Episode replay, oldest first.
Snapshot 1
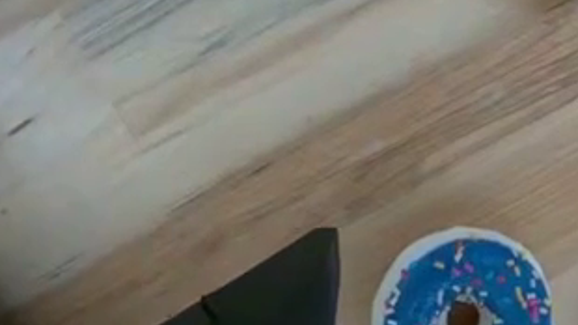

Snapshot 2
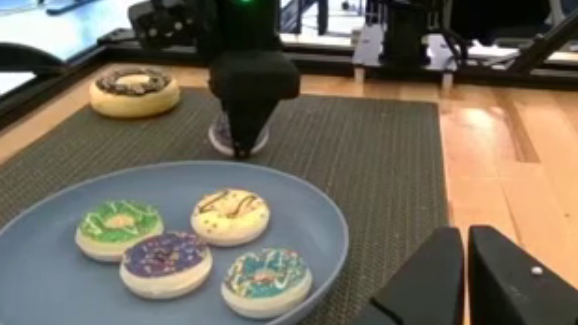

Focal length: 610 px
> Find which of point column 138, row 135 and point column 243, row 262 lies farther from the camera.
point column 138, row 135
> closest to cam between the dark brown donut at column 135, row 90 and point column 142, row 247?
point column 142, row 247
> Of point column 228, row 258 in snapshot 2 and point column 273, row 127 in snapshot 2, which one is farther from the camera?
point column 273, row 127 in snapshot 2
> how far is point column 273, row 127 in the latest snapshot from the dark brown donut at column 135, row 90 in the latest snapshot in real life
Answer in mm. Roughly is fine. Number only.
150
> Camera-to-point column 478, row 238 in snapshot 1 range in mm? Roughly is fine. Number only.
153
